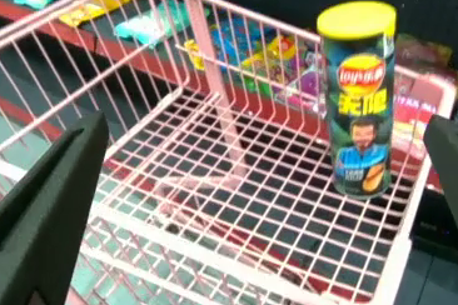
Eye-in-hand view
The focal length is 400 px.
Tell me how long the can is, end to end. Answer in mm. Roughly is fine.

211 mm

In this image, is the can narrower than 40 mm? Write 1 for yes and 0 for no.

0

